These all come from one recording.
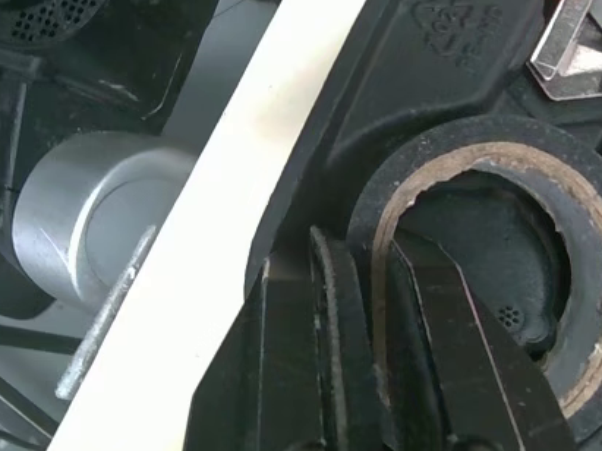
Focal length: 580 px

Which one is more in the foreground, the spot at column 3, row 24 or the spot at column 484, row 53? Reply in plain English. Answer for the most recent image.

Of the spot at column 484, row 53 and the spot at column 3, row 24, the one nearer the lens is the spot at column 484, row 53.

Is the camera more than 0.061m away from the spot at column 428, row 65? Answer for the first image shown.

Yes

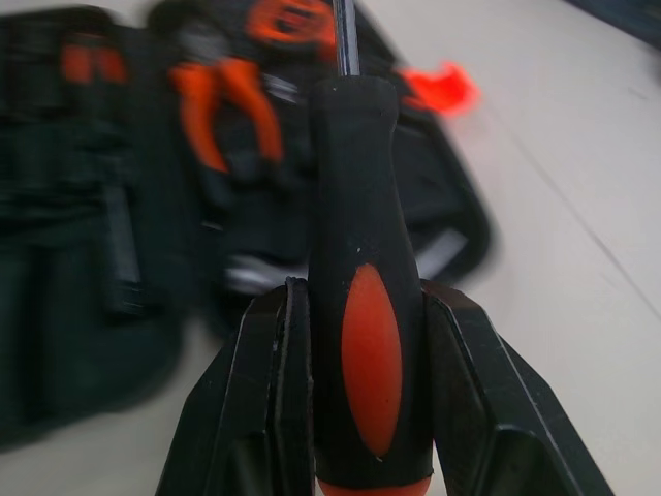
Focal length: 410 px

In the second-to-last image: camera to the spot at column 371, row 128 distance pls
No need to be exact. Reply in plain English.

The spot at column 371, row 128 is at a depth of 0.11m.

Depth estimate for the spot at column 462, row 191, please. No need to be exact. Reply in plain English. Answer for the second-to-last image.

The image puts the spot at column 462, row 191 at a depth of 0.10m.

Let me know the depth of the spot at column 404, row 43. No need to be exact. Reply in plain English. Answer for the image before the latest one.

As far as I can tell, the spot at column 404, row 43 is 0.11m from the camera.

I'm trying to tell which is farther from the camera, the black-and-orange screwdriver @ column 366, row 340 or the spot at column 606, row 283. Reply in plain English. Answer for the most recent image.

Seen from the camera, of the black-and-orange screwdriver @ column 366, row 340 and the spot at column 606, row 283 the further one is the spot at column 606, row 283.

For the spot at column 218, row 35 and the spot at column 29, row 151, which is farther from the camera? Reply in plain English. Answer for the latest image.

Of the spot at column 218, row 35 and the spot at column 29, row 151, the one farther from the camera is the spot at column 218, row 35.

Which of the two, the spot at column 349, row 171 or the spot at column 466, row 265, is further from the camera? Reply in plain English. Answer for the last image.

Looking at the spot at column 349, row 171 and the spot at column 466, row 265, the one further back is the spot at column 466, row 265.

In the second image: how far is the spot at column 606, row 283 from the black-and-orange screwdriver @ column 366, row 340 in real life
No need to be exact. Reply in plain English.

The 3D distance between the black-and-orange screwdriver @ column 366, row 340 and the spot at column 606, row 283 comes to 0.20m.

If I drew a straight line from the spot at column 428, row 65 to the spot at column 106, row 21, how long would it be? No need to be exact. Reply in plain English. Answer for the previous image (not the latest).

distance from the spot at column 428, row 65 to the spot at column 106, row 21 is roughly 0.17m

